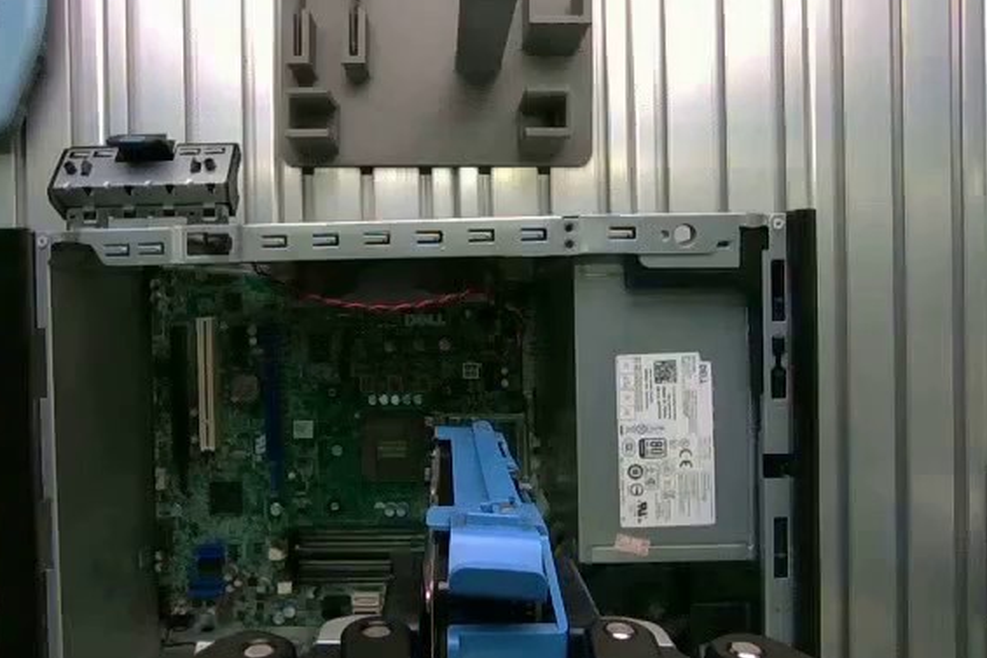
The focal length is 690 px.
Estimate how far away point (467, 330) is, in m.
0.446
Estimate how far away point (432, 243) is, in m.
0.292
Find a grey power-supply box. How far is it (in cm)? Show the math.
Position in the image: (666, 414)
Opposite edges: (649, 287), (656, 561)
Span in the image = √((656 − 649)² + (561 − 287)²) = 274 px
Actual span ≈ 12.2 cm
Depth = focal length × actual span / span in the image = 690 × 12.2 / 274 = 30.7 cm
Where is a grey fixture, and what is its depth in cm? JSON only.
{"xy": [439, 46], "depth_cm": 45.3}
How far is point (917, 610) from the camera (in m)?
0.461
